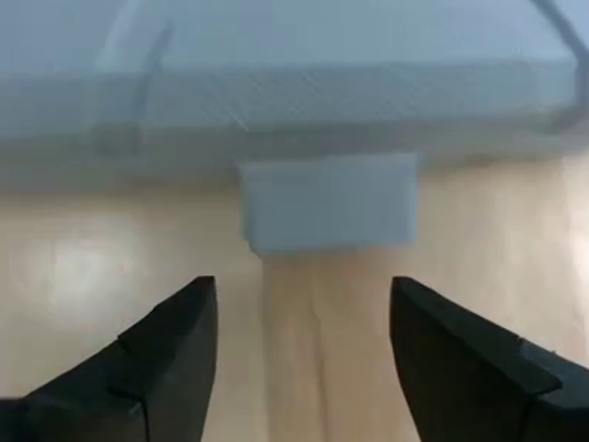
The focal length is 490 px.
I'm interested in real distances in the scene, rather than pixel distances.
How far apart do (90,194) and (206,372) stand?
0.065 meters

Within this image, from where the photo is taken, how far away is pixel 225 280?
13.1 centimetres

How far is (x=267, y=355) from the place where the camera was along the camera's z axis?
13.0cm

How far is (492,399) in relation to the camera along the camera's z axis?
6.9 centimetres

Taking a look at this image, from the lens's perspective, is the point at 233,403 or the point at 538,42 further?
the point at 233,403

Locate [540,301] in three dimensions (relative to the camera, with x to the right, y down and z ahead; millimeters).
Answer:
(72, 24, 147)

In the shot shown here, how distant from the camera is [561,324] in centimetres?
14.7

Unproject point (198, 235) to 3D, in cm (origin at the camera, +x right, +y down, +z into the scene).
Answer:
(-2.6, 0.4, 13.2)

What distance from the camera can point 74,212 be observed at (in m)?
0.127

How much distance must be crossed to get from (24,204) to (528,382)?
121mm

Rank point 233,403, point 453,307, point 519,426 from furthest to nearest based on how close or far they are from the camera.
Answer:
point 233,403 > point 453,307 > point 519,426

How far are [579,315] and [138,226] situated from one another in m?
0.131

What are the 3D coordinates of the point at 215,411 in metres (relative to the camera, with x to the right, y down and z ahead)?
(-0.021, 0.049, 0.125)

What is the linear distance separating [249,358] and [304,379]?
0.016 meters

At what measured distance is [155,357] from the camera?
0.068 meters

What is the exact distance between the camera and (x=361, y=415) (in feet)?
0.432

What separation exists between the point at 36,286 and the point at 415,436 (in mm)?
108

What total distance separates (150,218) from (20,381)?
52 millimetres

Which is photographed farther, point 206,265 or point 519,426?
point 206,265

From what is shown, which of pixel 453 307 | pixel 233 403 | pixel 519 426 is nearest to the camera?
pixel 519 426

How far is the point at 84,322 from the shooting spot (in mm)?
123

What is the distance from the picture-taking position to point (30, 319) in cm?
12.1

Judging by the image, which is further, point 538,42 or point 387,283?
point 387,283
